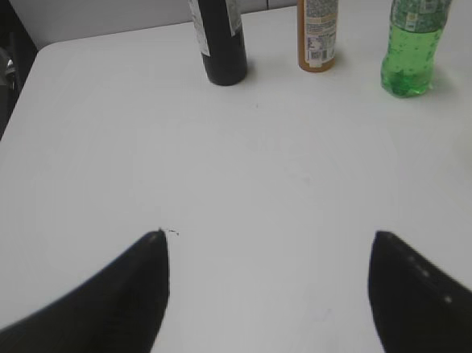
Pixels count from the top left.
<question>Determine the lateral and vertical displacement of the end effector required to align it with the sprite in the gripper's frame. In centimeters, please. Answer in JSON. Count left and down as positive.</question>
<answer>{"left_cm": -15.4, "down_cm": -4.7}</answer>
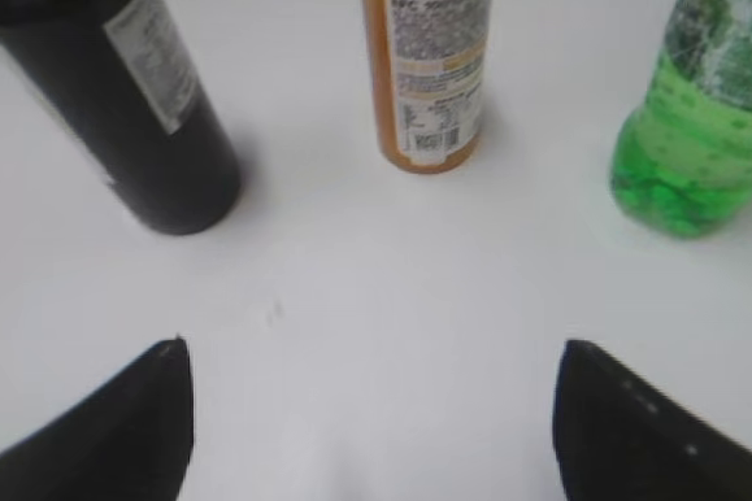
<question>Determine the lateral and vertical displacement of the end effector required to align it with the juice bottle at x=433, y=42 in the gripper's frame. In centimeters, please. Answer in JSON. Count left and down as positive.</question>
<answer>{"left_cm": -2.3, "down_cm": -5.2}</answer>
